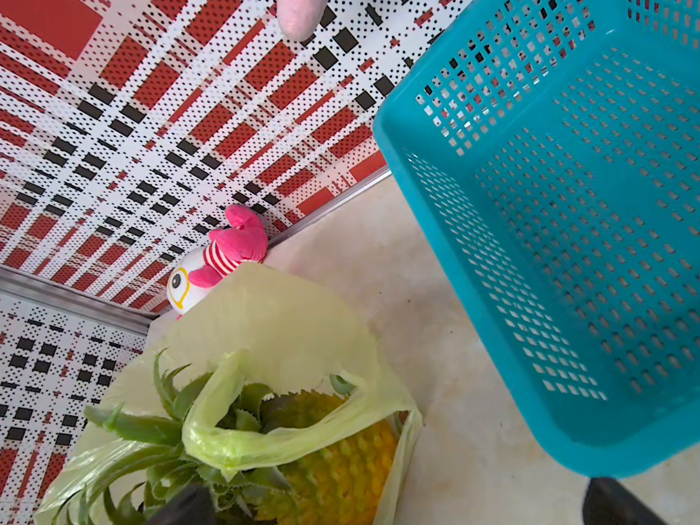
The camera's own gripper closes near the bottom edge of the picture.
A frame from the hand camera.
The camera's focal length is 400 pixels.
- fingertip-to-basket at (671,143) lateral offset (cm): right: 21.4
- the basket at (671,143) axial distance ahead of gripper (cm): 26.7
